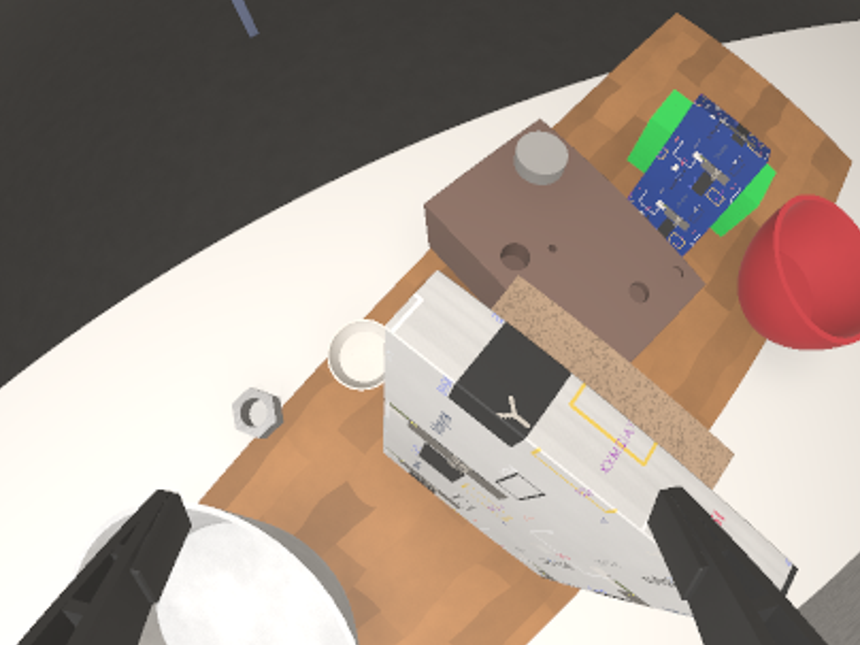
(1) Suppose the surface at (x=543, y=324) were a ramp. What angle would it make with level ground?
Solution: 0 degrees.
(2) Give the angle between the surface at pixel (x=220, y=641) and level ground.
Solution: 0 degrees.
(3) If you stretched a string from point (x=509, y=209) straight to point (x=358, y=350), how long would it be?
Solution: 14 centimetres.
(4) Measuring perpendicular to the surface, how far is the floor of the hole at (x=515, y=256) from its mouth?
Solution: 2 centimetres.
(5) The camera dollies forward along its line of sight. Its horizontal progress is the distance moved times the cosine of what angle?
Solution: 76 degrees.
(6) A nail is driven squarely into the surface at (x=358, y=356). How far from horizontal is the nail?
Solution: 90 degrees.
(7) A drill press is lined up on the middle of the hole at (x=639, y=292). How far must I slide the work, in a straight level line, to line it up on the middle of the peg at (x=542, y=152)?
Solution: 10 centimetres.
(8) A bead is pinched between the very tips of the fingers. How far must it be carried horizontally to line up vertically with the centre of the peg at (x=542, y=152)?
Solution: 20 centimetres.
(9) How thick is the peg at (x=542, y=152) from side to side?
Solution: 3 centimetres.
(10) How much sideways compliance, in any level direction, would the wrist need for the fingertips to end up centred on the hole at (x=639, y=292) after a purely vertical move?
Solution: 16 centimetres.
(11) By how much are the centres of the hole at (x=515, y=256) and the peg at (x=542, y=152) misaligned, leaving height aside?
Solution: 7 centimetres.
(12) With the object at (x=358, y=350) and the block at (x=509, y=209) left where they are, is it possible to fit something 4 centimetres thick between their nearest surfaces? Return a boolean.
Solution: True
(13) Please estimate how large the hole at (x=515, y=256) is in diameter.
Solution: 2 centimetres.
